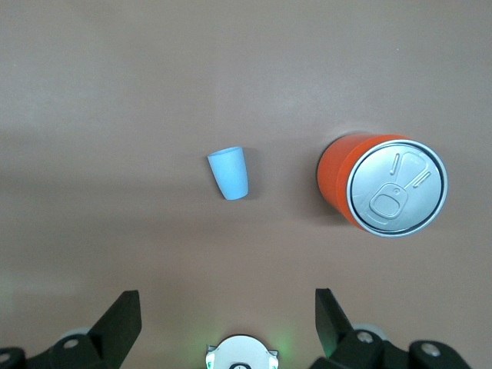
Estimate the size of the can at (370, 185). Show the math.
Physical span ~ 23.2 cm
Endpoints: (318, 184), (447, 187)
Apparent span = sqrt((447 - 318)**2 + (187 - 184)**2) = 129 px
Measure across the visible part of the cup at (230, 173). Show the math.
Physical span ~ 6.9 cm
Endpoints: (215, 179), (245, 169)
Apparent span = sqrt((245 - 215)**2 + (179 - 169)**2) = 32 px
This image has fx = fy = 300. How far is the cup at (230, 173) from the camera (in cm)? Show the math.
Depth = focal length * physical span / apparent span = 300 * 6.9 / 32 = 64.7 cm
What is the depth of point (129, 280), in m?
0.76
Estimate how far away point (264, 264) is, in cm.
73.8
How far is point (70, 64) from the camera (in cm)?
66.7
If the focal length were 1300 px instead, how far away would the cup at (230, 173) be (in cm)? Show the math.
Depth = focal length * physical span / apparent span = 1300 * 6.9 / 32 = 280.3 cm
